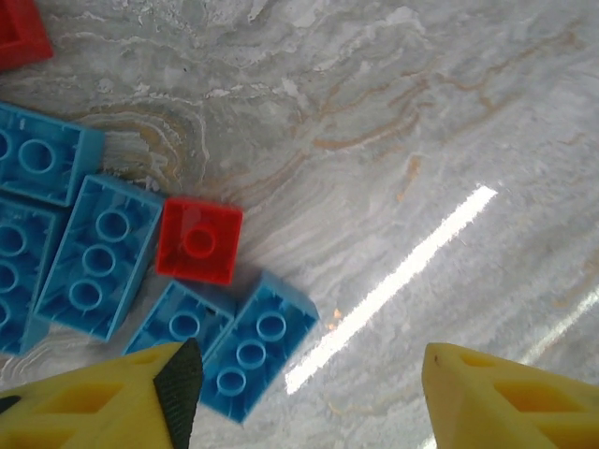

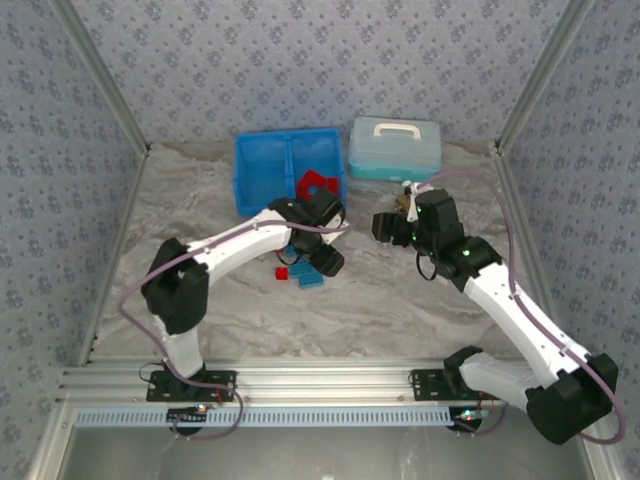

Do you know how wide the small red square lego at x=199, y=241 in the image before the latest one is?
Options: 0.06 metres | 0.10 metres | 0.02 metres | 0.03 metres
0.03 metres
